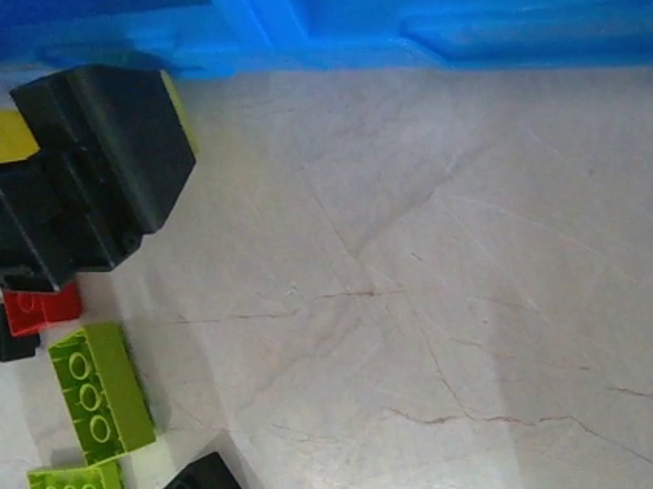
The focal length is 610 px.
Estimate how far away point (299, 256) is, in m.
0.25
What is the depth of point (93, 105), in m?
0.19
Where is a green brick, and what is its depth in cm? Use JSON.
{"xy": [93, 366], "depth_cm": 29.0}
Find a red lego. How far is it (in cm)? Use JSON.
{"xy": [31, 311], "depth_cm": 30.6}
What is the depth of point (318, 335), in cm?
24.7
